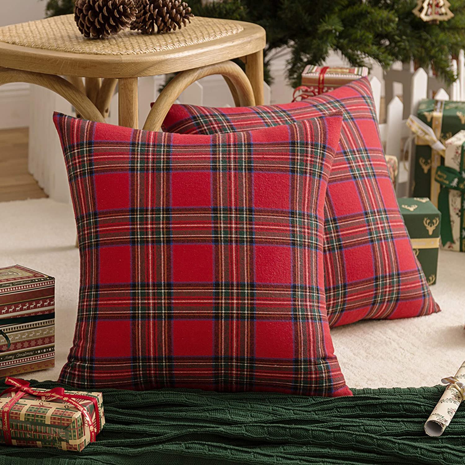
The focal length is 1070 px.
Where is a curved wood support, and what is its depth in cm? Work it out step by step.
Position in the image: (192, 78)
Opposite edges: (150, 110), (245, 74)
Size in the image = sqrt((245 - 150)**2 + (110 - 74)**2) = 102 px
Real size ~ 17.7 cm
Distance from the camera = focal length * real size / size in the image = 1070 * 17.7 / 102 = 185.7 cm
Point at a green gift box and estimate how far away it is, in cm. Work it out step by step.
Position in the image: (423, 232)
Opposite edges: (414, 197), (434, 283)
Size in the image = sqrt((434 - 414)**2 + (283 - 197)**2) = 88 px
Real size ~ 17.2 cm
Distance from the camera = focal length * real size / size in the image = 1070 * 17.2 / 88 = 209.1 cm
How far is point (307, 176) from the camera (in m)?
1.690
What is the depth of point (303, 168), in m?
1.687
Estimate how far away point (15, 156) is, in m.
3.125
